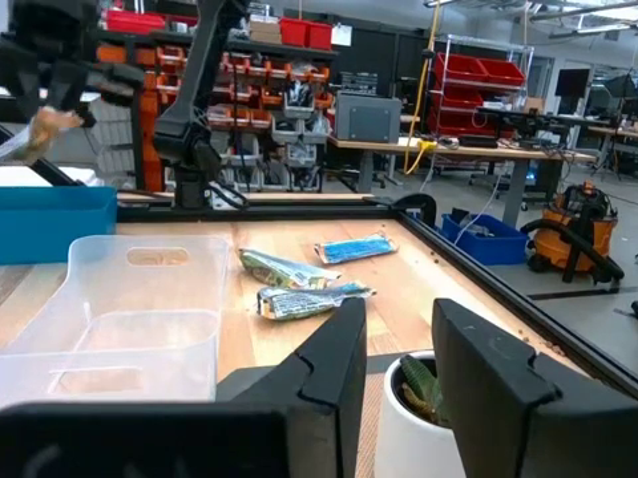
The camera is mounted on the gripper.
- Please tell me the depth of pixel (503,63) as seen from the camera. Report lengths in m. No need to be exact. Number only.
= 4.60
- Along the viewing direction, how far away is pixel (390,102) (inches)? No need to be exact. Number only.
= 93
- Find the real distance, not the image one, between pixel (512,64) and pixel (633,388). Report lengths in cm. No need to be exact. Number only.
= 507
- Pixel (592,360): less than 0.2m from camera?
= No
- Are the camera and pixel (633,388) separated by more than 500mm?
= No
